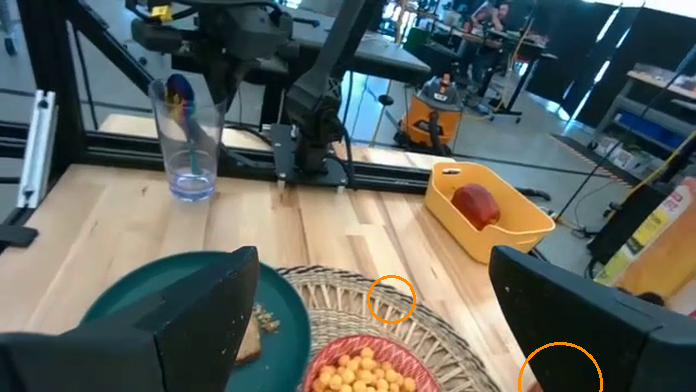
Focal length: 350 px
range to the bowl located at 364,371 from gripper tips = 23 cm
